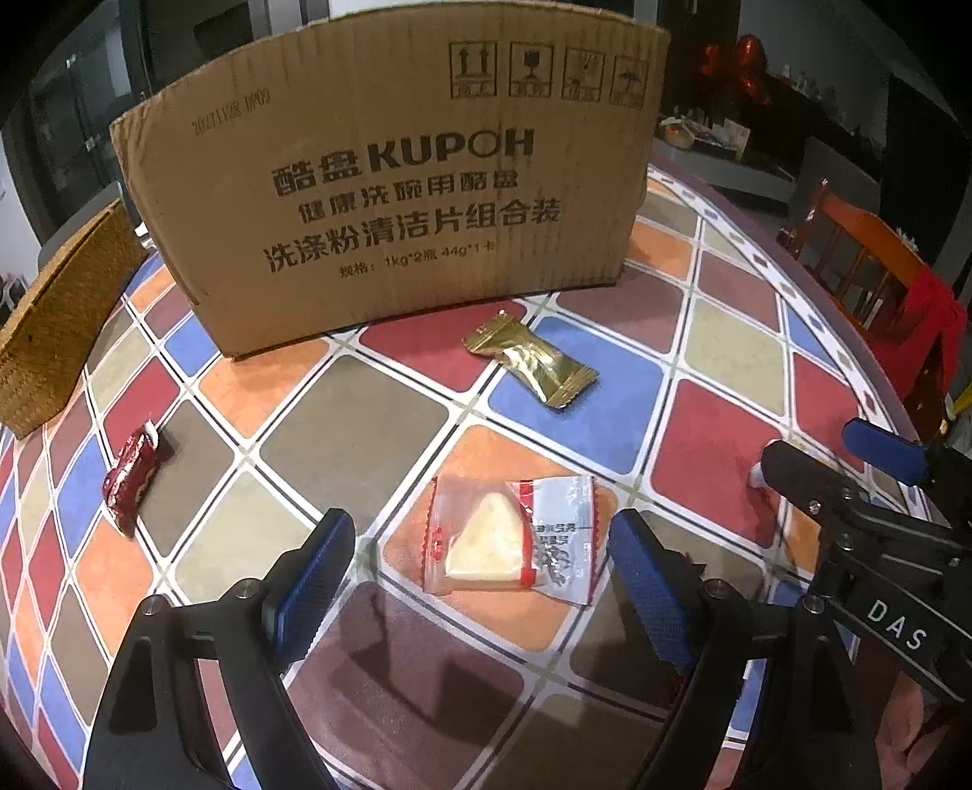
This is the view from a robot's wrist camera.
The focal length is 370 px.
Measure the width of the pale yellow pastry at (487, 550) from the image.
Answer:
Close to 2.1cm.
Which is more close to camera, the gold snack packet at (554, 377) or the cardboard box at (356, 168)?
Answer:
The cardboard box, by the look of it.
